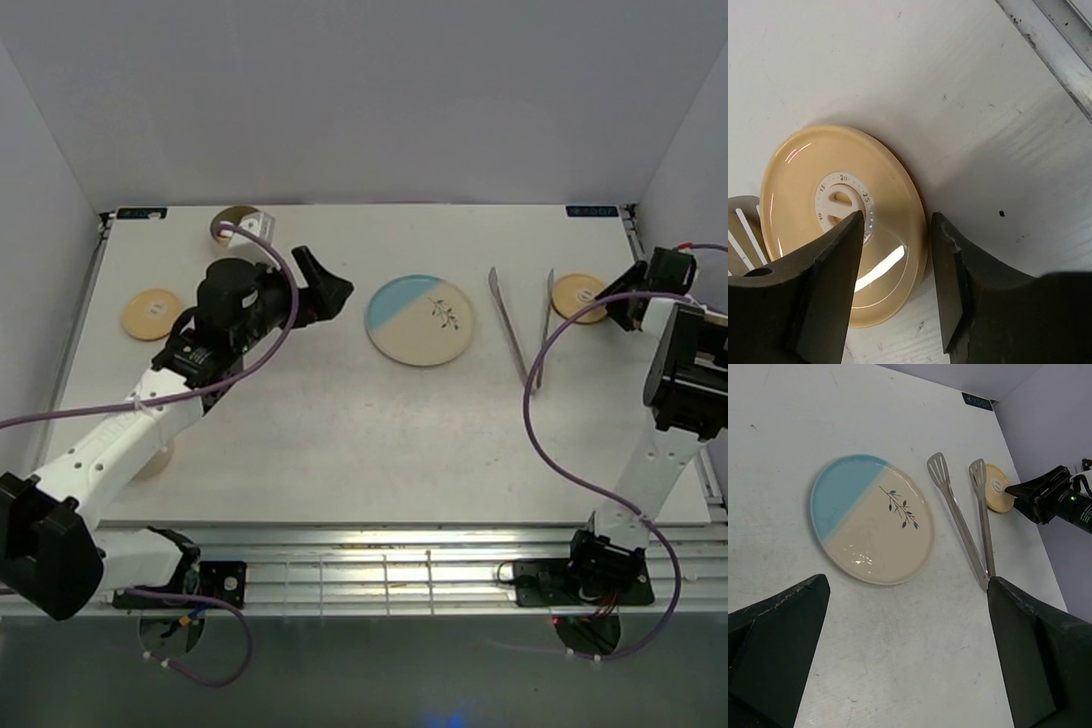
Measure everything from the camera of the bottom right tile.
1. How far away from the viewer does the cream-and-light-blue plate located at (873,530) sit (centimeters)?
44.4 centimeters
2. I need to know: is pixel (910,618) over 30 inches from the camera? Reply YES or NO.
NO
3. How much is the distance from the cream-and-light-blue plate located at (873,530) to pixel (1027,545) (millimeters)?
395 millimeters
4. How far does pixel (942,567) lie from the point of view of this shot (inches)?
20.0 inches
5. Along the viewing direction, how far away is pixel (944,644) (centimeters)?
46.2 centimeters
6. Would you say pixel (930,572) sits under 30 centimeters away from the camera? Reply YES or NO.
NO
